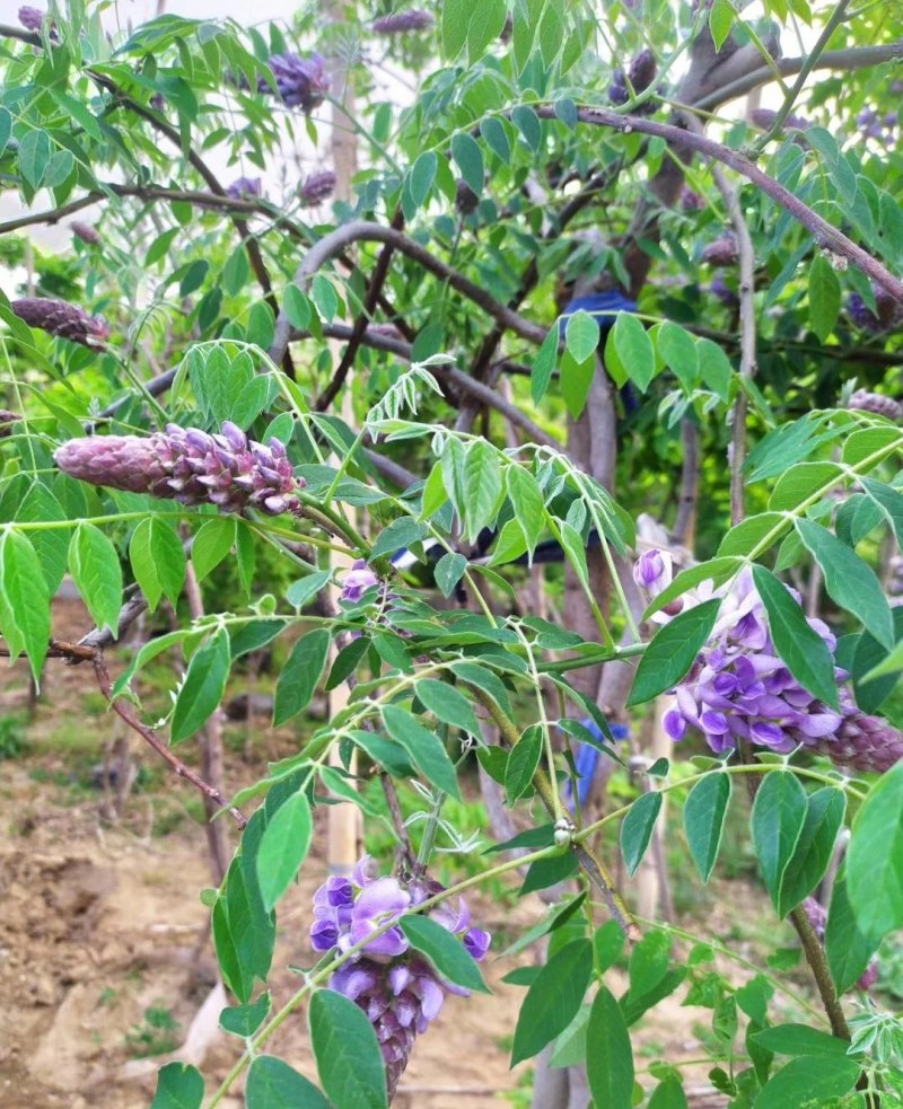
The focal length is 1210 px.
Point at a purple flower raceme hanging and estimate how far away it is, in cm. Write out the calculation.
Pixel: (190, 468)
Edge pixels: (54, 455), (305, 482)
Apparent size = sqrt((305 - 54)^2 + (482 - 455)^2) = 252 px
Actual size ≈ 9.4 cm
Distance = focal length * actual size / apparent size = 1210 * 9.4 / 252 = 45.1 cm
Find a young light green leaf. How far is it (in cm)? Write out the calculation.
Pixel: (797, 639)
Edge pixels: (756, 566), (838, 710)
Apparent size = sqrt((838 - 756)^2 + (710 - 566)^2) = 166 px
Actual size ≈ 5.7 cm
Distance = focal length * actual size / apparent size = 1210 * 5.7 / 166 = 41.5 cm
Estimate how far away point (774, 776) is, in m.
0.428
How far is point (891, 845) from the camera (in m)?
0.342
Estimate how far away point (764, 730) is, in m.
0.459
